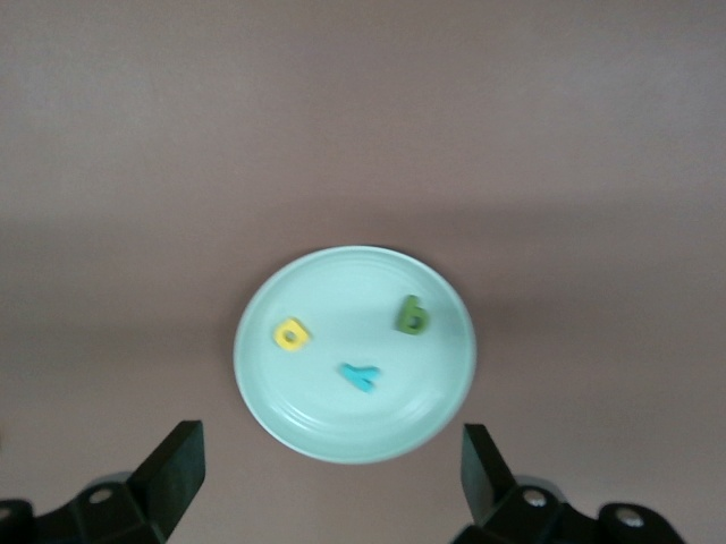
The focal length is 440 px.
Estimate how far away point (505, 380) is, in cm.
40.6
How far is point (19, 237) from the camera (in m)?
0.347
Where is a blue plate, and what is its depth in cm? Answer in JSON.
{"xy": [356, 345], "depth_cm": 38.3}
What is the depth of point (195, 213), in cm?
34.9
